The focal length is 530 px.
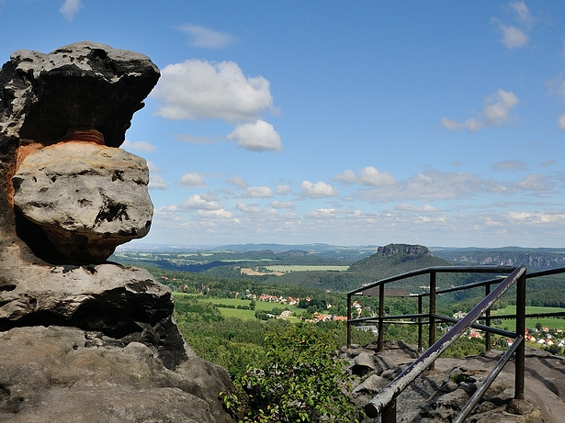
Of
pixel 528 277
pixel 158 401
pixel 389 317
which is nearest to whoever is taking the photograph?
pixel 158 401

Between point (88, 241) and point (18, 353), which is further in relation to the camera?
point (88, 241)

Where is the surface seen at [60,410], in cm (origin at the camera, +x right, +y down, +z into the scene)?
(-217, 195, 488)

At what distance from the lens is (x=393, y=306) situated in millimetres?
63655

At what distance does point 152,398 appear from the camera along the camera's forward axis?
5428mm

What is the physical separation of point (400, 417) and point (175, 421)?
2.97 metres

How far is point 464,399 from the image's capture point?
6340 mm

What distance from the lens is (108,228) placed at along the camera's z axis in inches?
283

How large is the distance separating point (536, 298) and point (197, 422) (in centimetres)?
4445

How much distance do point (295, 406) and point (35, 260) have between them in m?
4.09

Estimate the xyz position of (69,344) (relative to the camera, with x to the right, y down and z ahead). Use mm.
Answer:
(-2736, 1711, 6455)

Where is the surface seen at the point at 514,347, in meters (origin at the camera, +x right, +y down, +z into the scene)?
(2.21, 1.31, 5.27)

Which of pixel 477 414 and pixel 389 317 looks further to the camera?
pixel 389 317

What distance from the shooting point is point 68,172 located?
23.5ft

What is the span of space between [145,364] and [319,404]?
2.30 meters

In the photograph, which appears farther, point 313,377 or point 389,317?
point 389,317

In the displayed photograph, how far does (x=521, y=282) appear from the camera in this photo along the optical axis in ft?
17.5

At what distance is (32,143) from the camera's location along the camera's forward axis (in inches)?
315

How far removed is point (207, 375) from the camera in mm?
7355

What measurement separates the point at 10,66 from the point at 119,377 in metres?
5.41

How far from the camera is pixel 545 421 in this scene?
553 centimetres

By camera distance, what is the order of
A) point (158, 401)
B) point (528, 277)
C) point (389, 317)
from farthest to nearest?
1. point (389, 317)
2. point (528, 277)
3. point (158, 401)

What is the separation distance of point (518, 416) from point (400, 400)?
2064 mm
